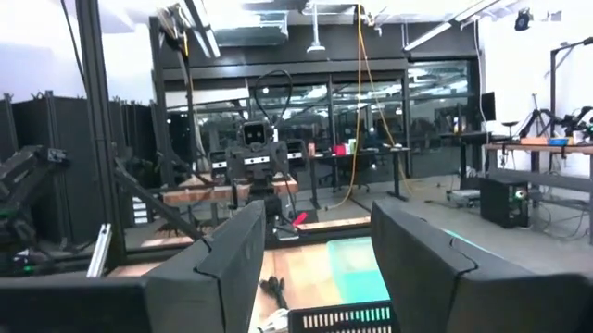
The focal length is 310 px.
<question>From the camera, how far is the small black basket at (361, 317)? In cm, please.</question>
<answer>39.3 centimeters</answer>
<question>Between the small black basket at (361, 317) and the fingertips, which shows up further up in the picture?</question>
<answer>the fingertips</answer>
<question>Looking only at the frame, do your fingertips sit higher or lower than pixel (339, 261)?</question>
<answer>higher</answer>
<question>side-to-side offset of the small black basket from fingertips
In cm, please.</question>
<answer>right by 7.5 centimeters</answer>
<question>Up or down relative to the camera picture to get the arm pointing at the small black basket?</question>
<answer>down</answer>
